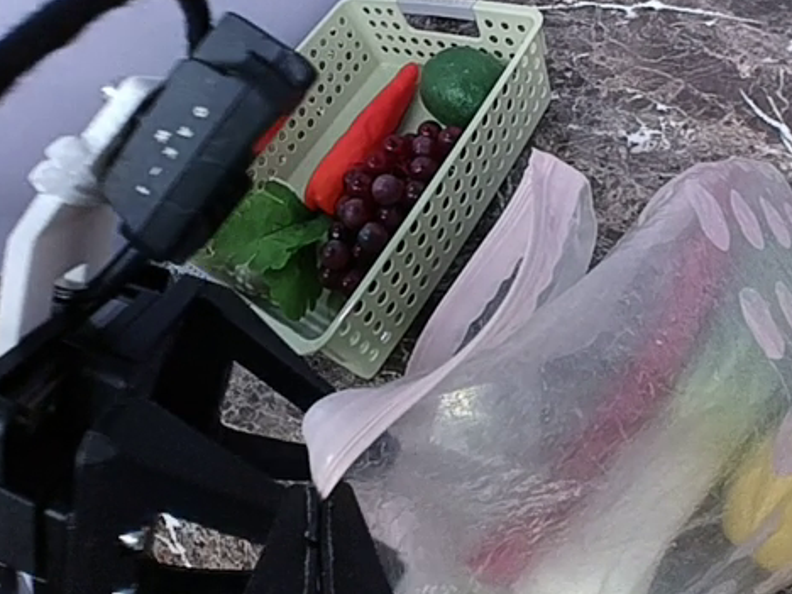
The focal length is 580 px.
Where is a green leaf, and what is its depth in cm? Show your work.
Pixel: (275, 249)
Endpoints: (250, 263), (327, 225)
Apparent span = √((327 − 250)² + (263 − 225)²) = 86 px
True span ≈ 6.2 cm
Distance = focal length × true span ÷ apparent span = 580 × 6.2 ÷ 86 = 41.8 cm
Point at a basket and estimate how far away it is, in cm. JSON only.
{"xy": [364, 38], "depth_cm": 54.2}
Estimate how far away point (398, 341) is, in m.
0.380
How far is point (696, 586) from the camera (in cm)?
19.0
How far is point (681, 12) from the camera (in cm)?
42.2
